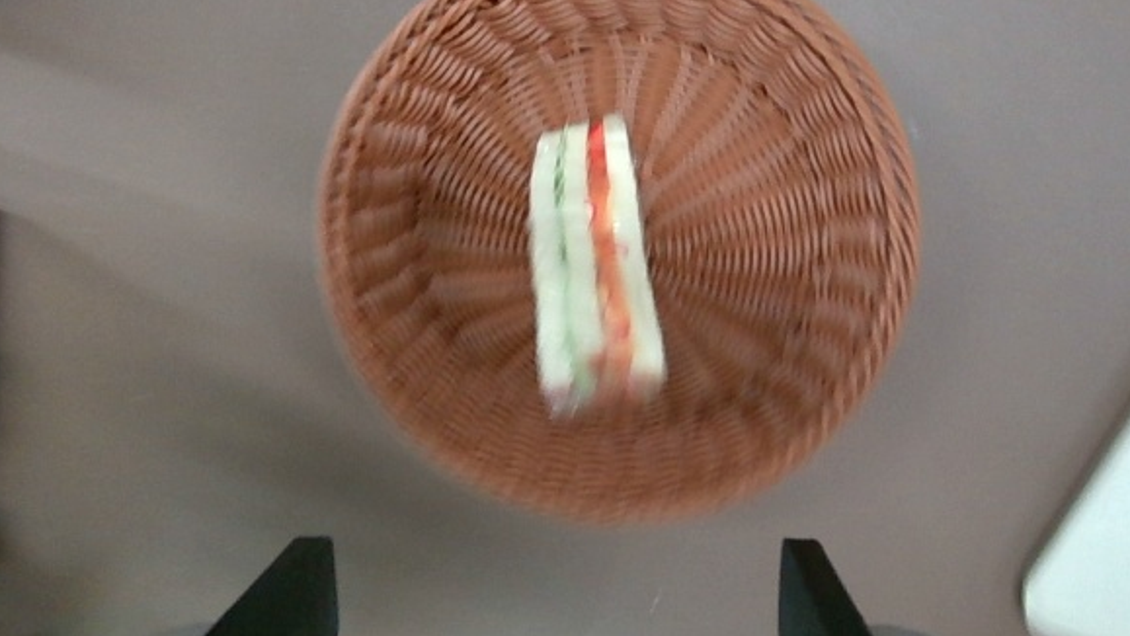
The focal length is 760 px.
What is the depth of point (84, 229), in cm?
43.8
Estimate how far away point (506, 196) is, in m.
0.411
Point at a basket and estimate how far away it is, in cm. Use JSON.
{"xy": [767, 139], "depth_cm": 39.6}
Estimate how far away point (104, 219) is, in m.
0.436
